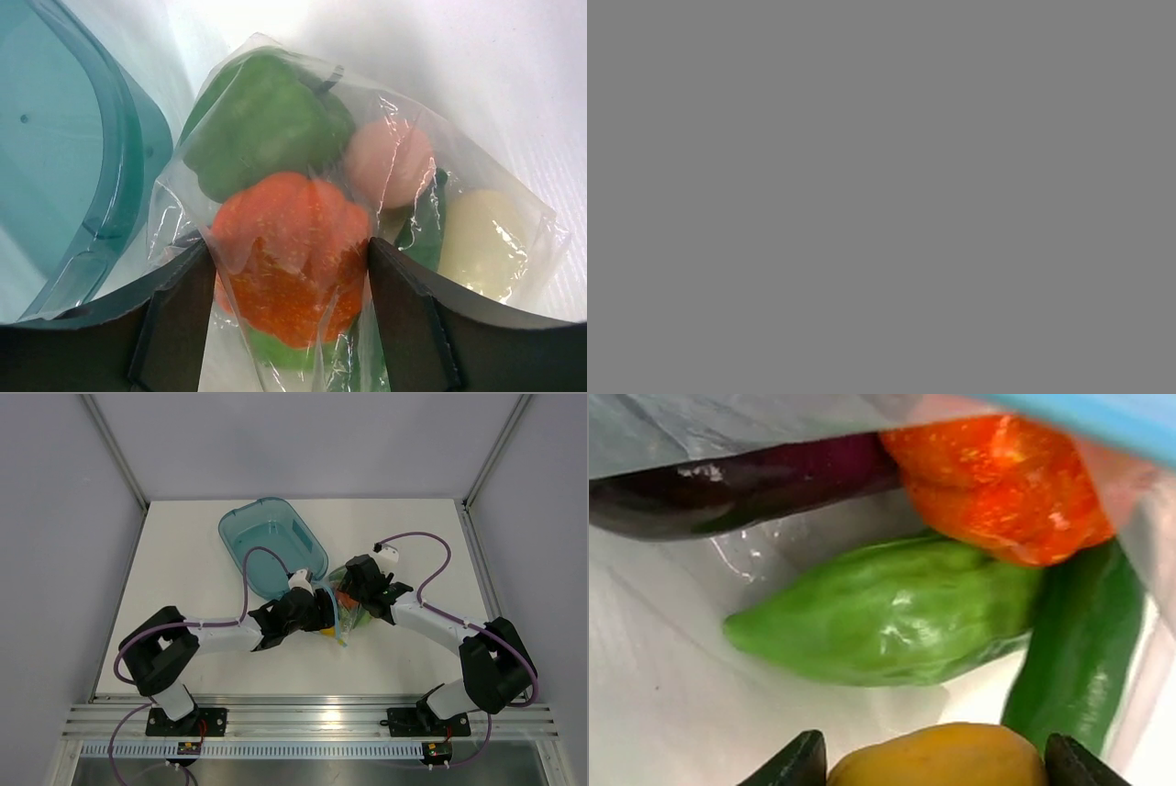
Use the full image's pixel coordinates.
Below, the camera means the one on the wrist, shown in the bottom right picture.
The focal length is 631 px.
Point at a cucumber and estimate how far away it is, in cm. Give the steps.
Position in the image: (1078, 652)
Opposite edges: (1033, 632), (1130, 662)
Size in the image = √((1130 - 1033)² + (662 - 632)²) = 102 px
Actual size ≈ 3.1 cm
Distance = focal length · actual size / size in the image = 631 · 3.1 / 102 = 19.2 cm
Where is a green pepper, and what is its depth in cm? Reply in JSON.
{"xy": [891, 609], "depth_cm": 18.1}
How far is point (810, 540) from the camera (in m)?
0.201
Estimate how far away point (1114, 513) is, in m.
0.172
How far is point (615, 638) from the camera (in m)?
0.169
